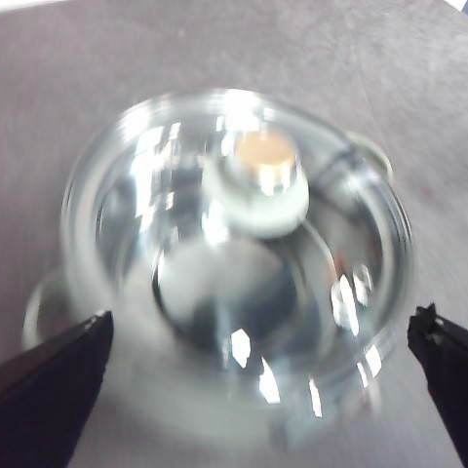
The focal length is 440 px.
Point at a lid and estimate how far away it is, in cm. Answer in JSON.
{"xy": [208, 287], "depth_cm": 39.8}
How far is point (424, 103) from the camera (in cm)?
67.9
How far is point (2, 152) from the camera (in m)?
0.48
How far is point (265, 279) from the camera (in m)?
0.42
